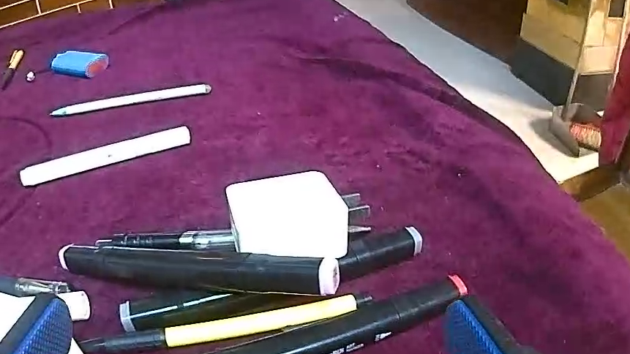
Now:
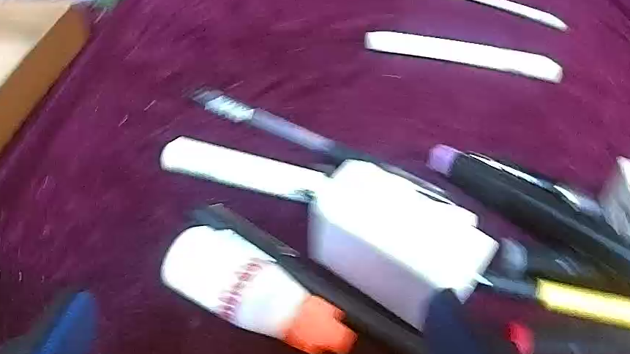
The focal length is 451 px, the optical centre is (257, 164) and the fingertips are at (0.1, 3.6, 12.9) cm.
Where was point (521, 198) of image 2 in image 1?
[120, 263]
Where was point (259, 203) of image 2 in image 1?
out of view
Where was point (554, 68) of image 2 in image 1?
[187, 131]
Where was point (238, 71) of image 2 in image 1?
out of view
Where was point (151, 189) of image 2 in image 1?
out of view
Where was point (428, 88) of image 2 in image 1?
[69, 200]
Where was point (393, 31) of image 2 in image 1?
[43, 162]
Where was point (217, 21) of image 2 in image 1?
out of view
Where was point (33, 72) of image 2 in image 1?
out of view
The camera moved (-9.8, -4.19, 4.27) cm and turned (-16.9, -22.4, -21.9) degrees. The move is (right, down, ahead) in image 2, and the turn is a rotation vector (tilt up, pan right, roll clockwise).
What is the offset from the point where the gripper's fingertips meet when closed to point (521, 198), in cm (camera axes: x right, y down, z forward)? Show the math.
In image 1: (120, 263)
Lens distortion: too large to triangulate
Estimated depth ≈ 17.2 cm
Right of the camera ≈ 11.5 cm
Down from the camera ≈ 1.5 cm
Offset = (right, down, depth) - fingertips = (11.5, 1.5, 17.2) - (0.1, 3.6, 12.9) = (11.4, -2.1, 4.3) cm
Would the fingertips close on that exact spot? no
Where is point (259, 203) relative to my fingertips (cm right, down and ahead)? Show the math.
In image 1: out of view, so can't triangulate
Estimated depth ≈ 20.5 cm
Right of the camera = (x - centre x) × depth / focal length = (259 - 257) × 20.5 / 451 = 0.1 cm
Down from the camera = (y - centre y) × depth / focal length = (203 - 164) × 20.5 / 451 = 1.8 cm
Offset = (right, down, depth) - fingertips = (0.1, 1.8, 20.5) - (0.1, 3.6, 12.9) = (0.0, -1.8, 7.6) cm
Would the fingertips close on that exact spot? no
